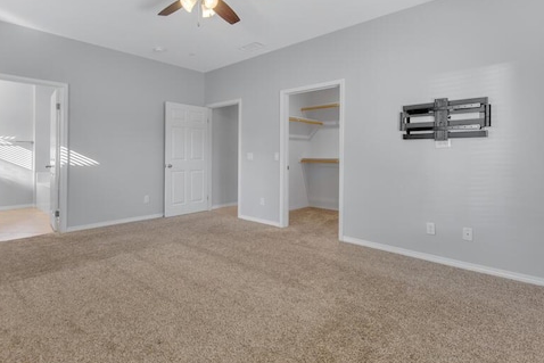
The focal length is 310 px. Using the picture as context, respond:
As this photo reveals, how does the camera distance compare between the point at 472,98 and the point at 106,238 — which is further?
the point at 106,238

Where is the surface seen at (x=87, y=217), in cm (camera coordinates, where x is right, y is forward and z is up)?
(-277, 435, -54)

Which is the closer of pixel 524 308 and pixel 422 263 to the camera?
pixel 524 308

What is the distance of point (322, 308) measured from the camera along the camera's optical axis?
2.30 meters

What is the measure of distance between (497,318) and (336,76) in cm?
300

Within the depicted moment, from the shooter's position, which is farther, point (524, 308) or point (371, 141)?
point (371, 141)

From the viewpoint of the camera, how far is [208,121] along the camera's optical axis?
5.89m

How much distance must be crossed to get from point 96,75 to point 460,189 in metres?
4.95

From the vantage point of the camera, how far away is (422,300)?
8.26ft

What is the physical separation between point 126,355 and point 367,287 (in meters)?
1.90

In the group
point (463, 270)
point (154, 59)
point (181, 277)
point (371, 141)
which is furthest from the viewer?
point (154, 59)

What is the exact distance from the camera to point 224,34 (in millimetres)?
4035

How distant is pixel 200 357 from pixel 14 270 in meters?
2.32

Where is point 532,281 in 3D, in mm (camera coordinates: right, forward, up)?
(2269, 2992, -870)

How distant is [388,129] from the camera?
3.72 m

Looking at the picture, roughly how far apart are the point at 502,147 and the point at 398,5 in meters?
1.81

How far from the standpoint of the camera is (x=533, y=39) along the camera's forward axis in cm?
288

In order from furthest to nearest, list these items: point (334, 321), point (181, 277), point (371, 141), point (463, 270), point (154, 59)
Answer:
1. point (154, 59)
2. point (371, 141)
3. point (463, 270)
4. point (181, 277)
5. point (334, 321)

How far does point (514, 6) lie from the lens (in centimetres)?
294

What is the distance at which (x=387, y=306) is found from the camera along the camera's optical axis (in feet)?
7.85

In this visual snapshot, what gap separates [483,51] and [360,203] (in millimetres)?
1983

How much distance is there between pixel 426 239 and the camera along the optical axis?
139 inches

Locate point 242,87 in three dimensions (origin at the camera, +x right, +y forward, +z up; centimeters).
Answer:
(-52, 522, 165)
